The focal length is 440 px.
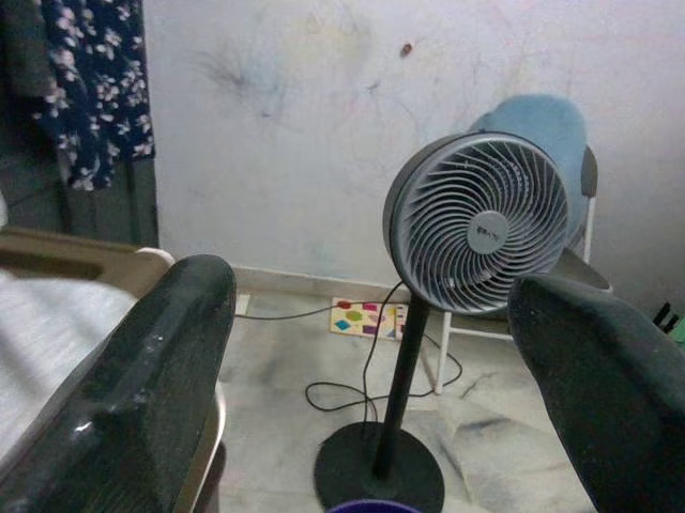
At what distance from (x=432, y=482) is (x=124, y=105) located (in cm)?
106.9

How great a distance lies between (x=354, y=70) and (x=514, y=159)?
77.7cm

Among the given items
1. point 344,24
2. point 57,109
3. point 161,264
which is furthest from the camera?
point 344,24

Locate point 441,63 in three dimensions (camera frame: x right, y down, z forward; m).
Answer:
(0.270, -0.536, 1.205)

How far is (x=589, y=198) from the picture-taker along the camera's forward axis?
1.23m

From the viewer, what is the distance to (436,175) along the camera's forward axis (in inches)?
21.65

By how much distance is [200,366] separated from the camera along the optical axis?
7.7 cm

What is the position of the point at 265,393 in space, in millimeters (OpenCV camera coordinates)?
(-198, 347, 1095)

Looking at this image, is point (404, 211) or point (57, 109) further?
point (57, 109)

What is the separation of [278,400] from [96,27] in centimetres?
91.2

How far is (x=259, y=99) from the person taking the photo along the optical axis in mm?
1233

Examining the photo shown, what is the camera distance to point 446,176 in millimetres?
554

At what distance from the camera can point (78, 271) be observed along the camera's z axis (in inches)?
13.10

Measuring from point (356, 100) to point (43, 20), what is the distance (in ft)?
2.48

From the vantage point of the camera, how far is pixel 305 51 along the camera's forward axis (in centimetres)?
118.5

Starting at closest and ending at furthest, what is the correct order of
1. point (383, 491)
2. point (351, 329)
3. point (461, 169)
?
point (461, 169) < point (383, 491) < point (351, 329)

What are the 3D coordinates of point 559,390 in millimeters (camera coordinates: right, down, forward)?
(40, 25, 81)

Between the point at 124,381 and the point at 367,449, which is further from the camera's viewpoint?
the point at 367,449

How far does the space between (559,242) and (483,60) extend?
800mm

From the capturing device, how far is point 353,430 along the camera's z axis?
3.340 ft

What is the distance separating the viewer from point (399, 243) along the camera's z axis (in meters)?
0.57

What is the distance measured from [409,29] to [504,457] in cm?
112.3

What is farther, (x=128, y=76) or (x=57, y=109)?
(x=128, y=76)
